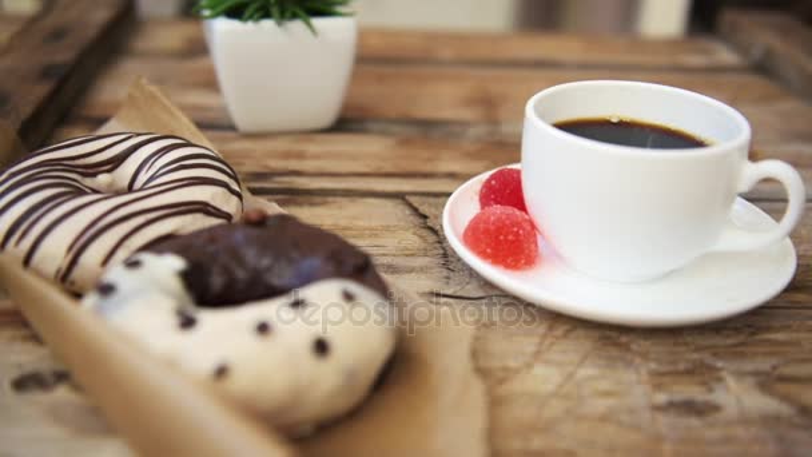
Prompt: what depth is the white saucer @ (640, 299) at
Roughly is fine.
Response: 0.44 meters

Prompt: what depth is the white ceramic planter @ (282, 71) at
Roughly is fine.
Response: 0.59 meters

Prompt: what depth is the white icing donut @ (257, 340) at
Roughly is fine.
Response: 0.36 meters

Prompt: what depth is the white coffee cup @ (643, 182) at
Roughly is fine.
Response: 0.42 meters

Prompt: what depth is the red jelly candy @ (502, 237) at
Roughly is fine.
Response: 0.45 meters

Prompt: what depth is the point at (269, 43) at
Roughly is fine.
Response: 0.58 meters

